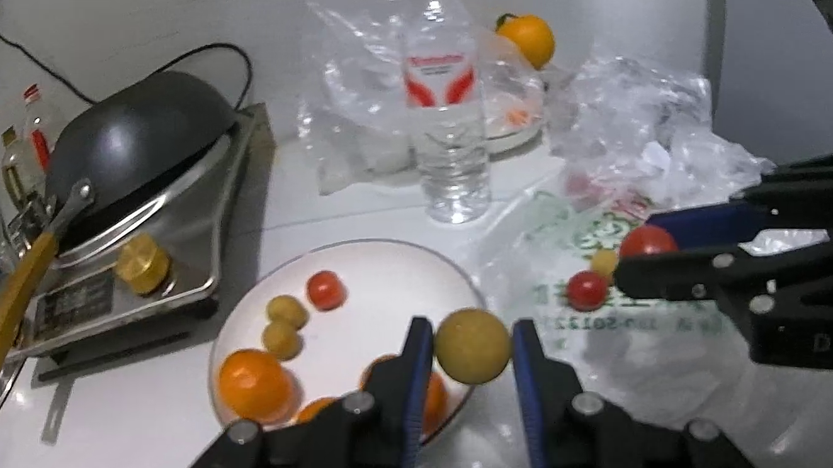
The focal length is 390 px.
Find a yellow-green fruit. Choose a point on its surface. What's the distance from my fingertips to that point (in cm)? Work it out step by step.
Where the fingertips would meet: at (468, 335), depth ~ 13.1 cm
Yellow-green fruit: at (472, 345), depth ~ 11.1 cm
Forward = object depth - fingertip depth = 11.1 - 13.1 = -2.0 cm
Right of the fingertips ~ 0.1 cm
Down from the fingertips ~ -0.2 cm
Straight-line distance = sqrt(forward**2 + right**2 + down**2) = sqrt((-2.0)**2 + 0.1**2 + (-0.2)**2) = 2.0 cm
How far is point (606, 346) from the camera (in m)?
0.224
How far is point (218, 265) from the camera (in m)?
0.219
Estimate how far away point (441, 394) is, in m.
0.173
